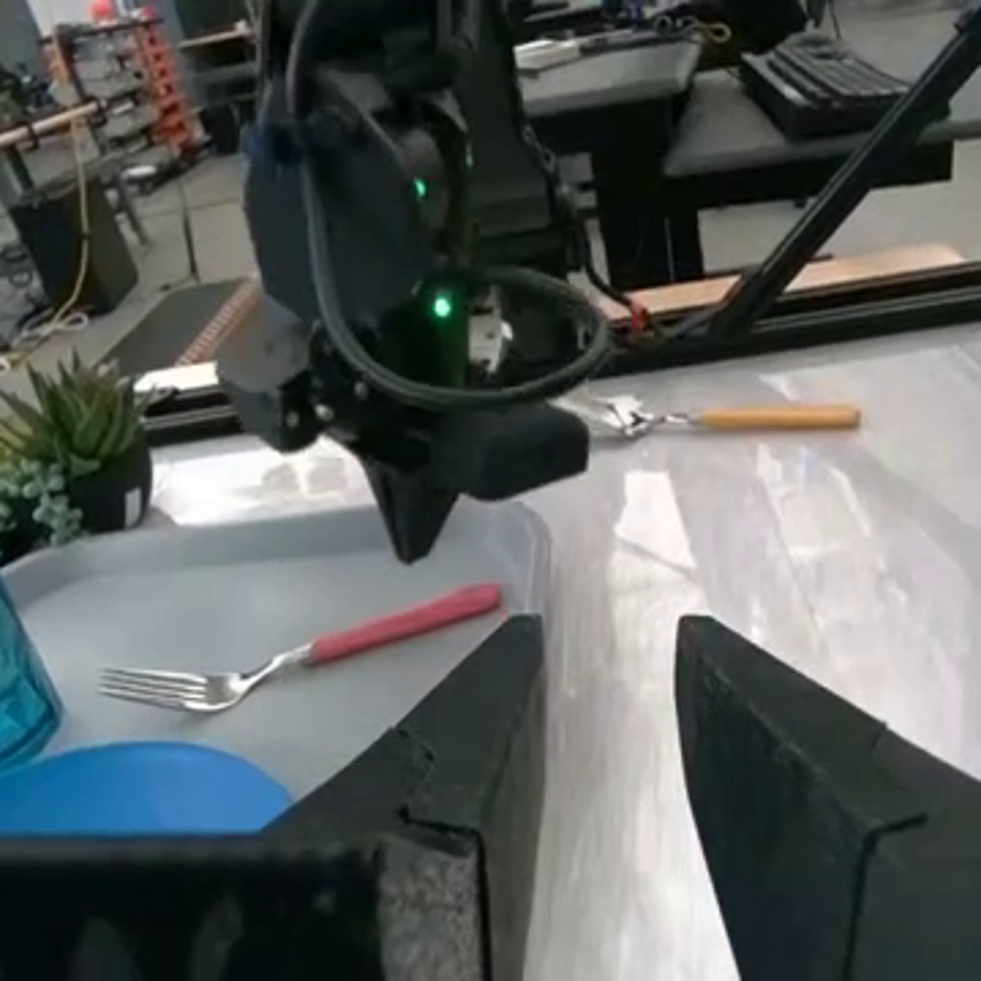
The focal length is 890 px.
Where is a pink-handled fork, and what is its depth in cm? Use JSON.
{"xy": [309, 649], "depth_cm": 44.2}
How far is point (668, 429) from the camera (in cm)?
58.6
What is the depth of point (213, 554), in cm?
51.0
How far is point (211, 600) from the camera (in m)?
0.490
